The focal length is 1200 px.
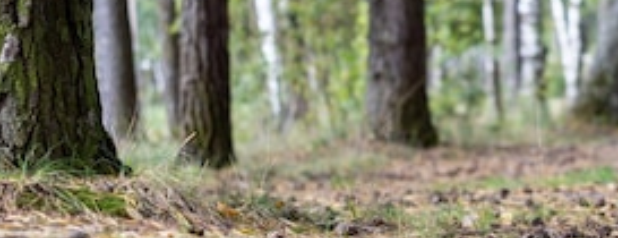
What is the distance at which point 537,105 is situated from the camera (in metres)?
14.4

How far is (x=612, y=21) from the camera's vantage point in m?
15.3

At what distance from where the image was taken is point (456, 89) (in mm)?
15890

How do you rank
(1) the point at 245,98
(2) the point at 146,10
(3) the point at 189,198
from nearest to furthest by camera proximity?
(3) the point at 189,198 < (1) the point at 245,98 < (2) the point at 146,10

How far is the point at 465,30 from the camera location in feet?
58.6

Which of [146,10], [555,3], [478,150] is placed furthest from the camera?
[146,10]

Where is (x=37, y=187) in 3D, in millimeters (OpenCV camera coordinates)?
(-1006, 252, 4405)

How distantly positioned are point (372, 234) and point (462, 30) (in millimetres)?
13110

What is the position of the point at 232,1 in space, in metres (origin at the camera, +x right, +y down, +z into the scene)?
(-1.04, -1.60, 16.22)

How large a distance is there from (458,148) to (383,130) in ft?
2.57

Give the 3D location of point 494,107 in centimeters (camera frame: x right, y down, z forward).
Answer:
(309, -19, 2035)

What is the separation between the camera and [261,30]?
47.5 feet

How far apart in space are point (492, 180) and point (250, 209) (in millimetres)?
4143

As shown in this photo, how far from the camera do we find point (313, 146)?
1247 cm

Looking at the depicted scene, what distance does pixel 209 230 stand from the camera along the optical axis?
4377mm

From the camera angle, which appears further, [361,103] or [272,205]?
[361,103]

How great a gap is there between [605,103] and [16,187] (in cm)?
1165

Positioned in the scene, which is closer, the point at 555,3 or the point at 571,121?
the point at 571,121

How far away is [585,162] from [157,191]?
697 centimetres

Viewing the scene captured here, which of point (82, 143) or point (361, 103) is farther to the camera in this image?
point (361, 103)

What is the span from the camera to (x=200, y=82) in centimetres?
949

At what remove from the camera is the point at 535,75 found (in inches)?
639

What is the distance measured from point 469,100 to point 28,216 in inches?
479
